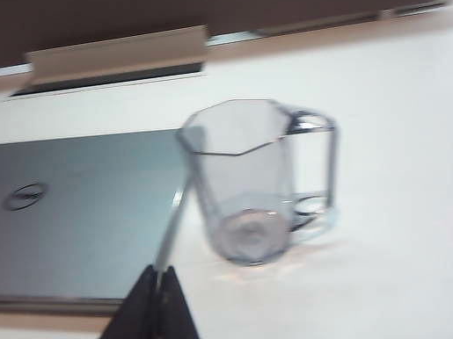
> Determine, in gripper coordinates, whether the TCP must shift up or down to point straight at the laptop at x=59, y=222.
In gripper coordinates, the vertical direction toward the laptop at x=59, y=222 is down.
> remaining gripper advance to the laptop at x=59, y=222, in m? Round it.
Along the tool axis, the laptop at x=59, y=222 sits beyond the tool tip by 0.19 metres.
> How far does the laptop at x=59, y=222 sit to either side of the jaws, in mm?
Measured sideways from the fingers, the position of the laptop at x=59, y=222 is 118 millimetres left.
